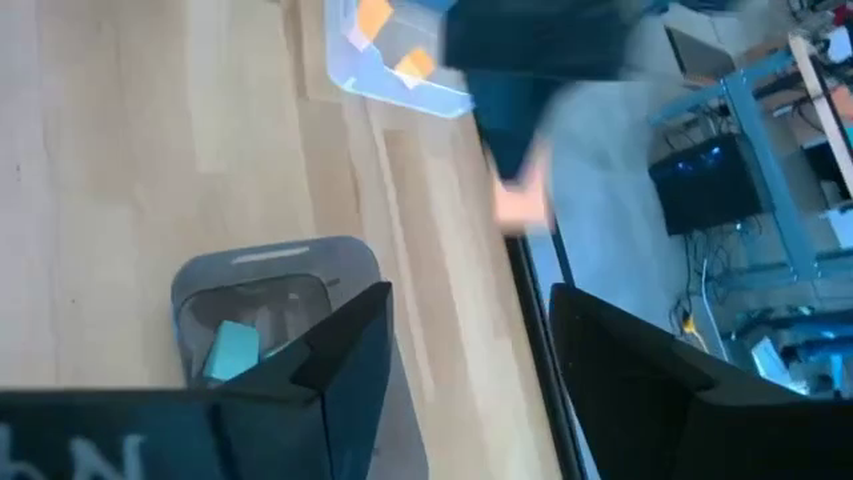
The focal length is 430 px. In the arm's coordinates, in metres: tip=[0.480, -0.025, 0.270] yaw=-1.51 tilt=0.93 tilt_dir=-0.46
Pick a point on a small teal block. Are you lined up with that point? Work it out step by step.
Small teal block: at (235, 351)
Spot straight below the gripper: (234, 385)
Gap right in the picture: about -0.008 m
Gap up in the picture: about 0.022 m
Picture right, in the arm's axes = (cos(yaw), sin(yaw)) = (cos(-1.51), sin(-1.51)) = (0.061, -0.998)
Picture up, in the arm's axes = (-sin(yaw), cos(yaw)) = (0.998, 0.061)
Move = gap right * picture right + gap up * picture up = -0.008 * (0.061, -0.998) + 0.022 * (0.998, 0.061) = (0.021, 0.009) m
Target = tip + move = (0.480, -0.025) + (0.021, 0.009) = (0.501, -0.016) m
Length of the move = sqrt(0.021^2 + 0.009^2) = 0.023 m
Lined up (within 0.02 m)? 0.023 >= 0.02, so no
